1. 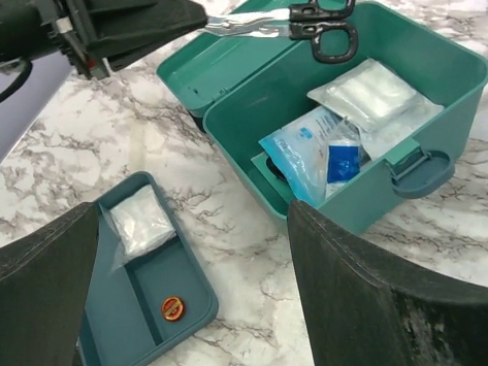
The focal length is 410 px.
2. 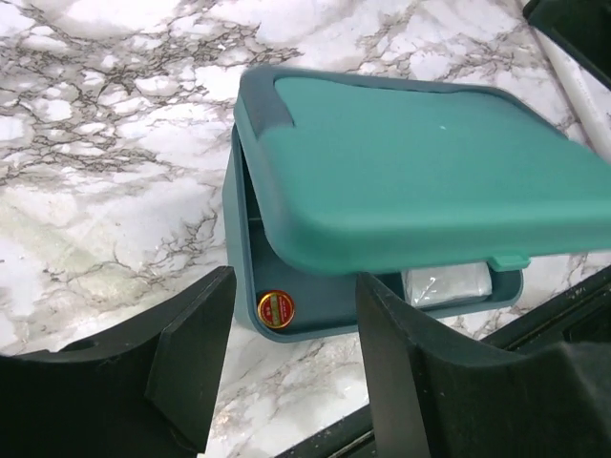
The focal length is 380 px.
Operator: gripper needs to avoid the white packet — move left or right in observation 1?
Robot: Right.
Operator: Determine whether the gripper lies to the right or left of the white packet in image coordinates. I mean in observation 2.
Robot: Left.
